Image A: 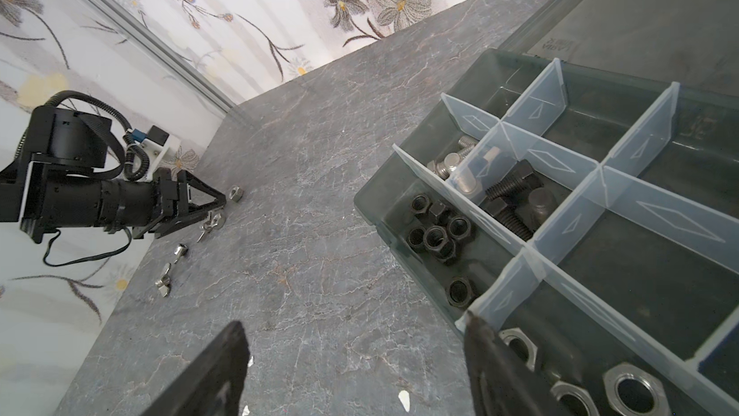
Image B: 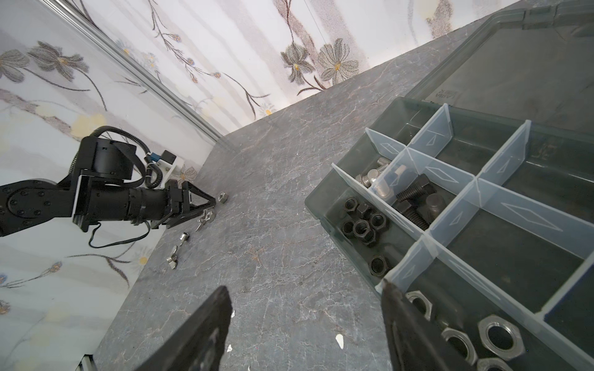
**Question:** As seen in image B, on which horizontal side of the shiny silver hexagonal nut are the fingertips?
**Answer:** left

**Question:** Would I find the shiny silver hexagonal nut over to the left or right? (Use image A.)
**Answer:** right

